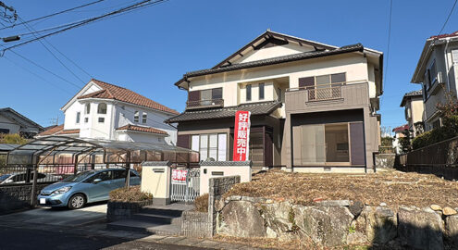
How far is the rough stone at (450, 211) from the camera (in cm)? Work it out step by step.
Endpoints: (442, 211), (457, 211)
True size ≈ 30.0 cm
Size in pixels = 457 − 442 = 15 px
Focal length ≈ 270 px
Depth = focal length × true size ÷ size in pixels = 270 × 30.0 ÷ 15 = 540.0 cm
